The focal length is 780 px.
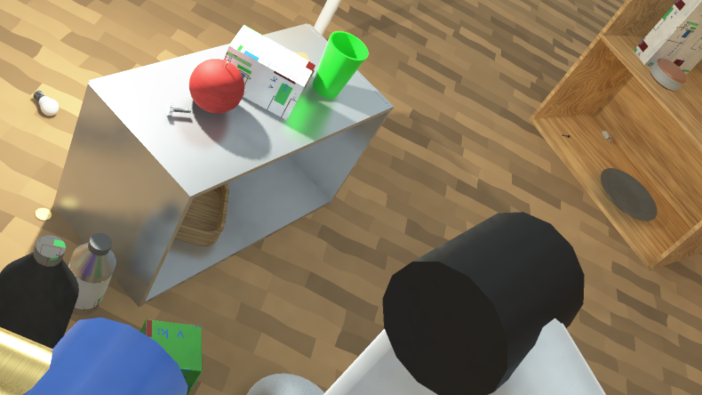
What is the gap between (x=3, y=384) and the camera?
54.3 cm

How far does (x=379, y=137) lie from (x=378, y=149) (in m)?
0.041

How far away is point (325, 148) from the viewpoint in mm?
1495

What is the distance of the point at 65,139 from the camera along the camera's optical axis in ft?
4.441

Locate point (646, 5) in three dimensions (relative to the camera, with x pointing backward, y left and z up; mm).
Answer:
(-1904, -725, 470)

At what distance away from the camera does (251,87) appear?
1193 mm

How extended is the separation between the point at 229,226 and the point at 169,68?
12.68 inches

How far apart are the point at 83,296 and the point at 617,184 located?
4.786ft

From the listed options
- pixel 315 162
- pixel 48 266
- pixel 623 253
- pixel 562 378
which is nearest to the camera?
pixel 562 378

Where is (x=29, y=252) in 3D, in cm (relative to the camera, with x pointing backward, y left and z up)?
(-118.0, 48.5, -8.3)

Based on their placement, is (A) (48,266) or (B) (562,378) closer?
(B) (562,378)

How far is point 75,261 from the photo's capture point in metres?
1.083

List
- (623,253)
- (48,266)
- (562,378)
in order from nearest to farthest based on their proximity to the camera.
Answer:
(562,378) → (48,266) → (623,253)

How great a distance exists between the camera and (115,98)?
1.084 meters

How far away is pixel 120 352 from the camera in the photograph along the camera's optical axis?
569mm

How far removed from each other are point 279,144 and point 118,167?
0.768 ft

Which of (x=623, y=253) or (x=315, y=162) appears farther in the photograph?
(x=623, y=253)

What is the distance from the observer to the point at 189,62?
120.5 centimetres

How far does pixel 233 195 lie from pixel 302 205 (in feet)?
0.458

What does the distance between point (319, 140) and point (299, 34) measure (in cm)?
26.3

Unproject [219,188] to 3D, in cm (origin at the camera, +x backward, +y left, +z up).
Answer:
(-140.0, 23.5, 1.7)

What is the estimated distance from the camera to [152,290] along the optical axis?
4.002ft
